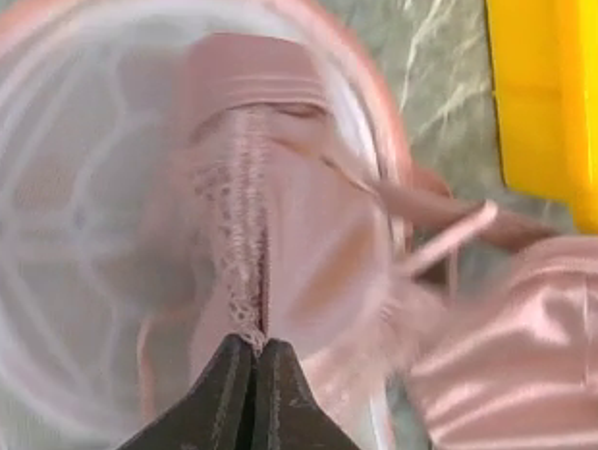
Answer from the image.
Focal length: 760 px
Operator: Which of the surface at x=118, y=236 and the surface at x=294, y=85 is the camera farther from?
Robot: The surface at x=118, y=236.
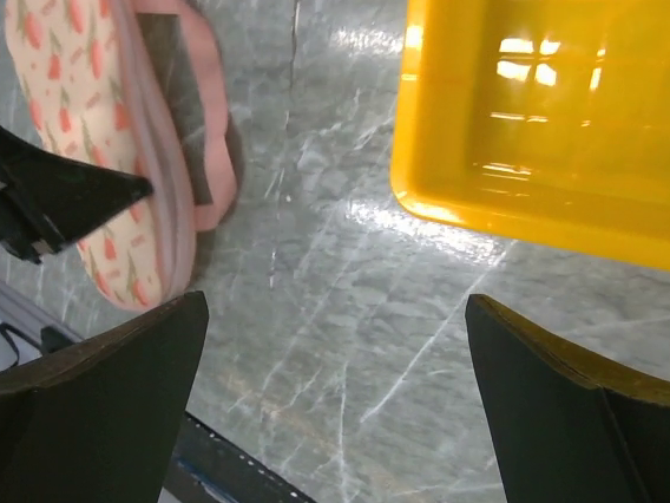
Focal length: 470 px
Operator: Which of the surface at x=210, y=64 and the surface at x=591, y=7 is the camera farther from?
Robot: The surface at x=210, y=64.
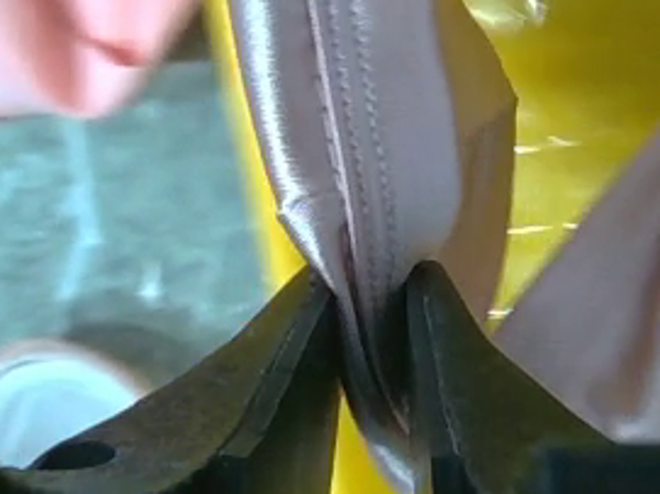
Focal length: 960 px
Operator: Which of the surface at x=522, y=395 and the surface at x=446, y=127 is the camera farther from?
Robot: The surface at x=446, y=127.
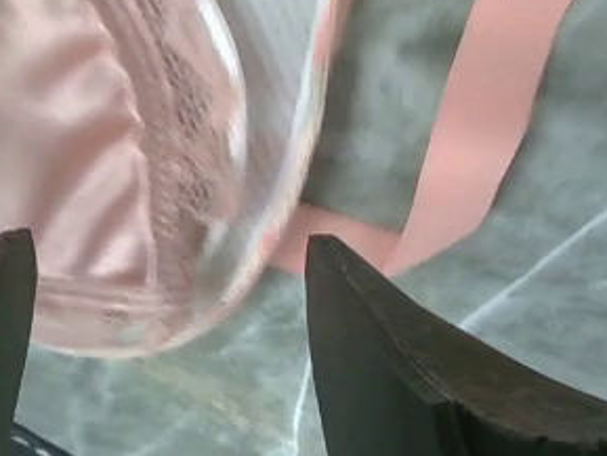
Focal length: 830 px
Operator: Which of the surface at x=343, y=282 and the surface at x=87, y=179 is the camera farther from?
Robot: The surface at x=87, y=179.
